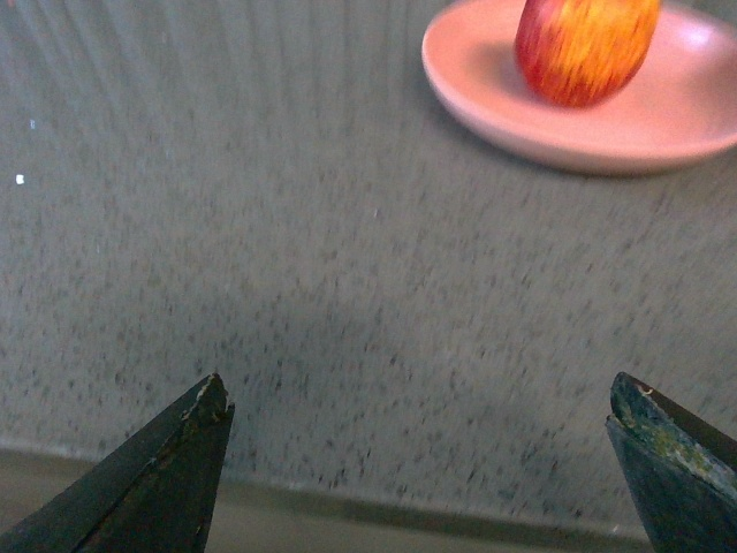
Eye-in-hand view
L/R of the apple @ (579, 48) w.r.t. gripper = right
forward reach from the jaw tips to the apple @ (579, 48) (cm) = 19
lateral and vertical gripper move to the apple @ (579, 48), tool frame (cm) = right by 10, up by 6
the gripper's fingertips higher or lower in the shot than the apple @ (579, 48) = lower
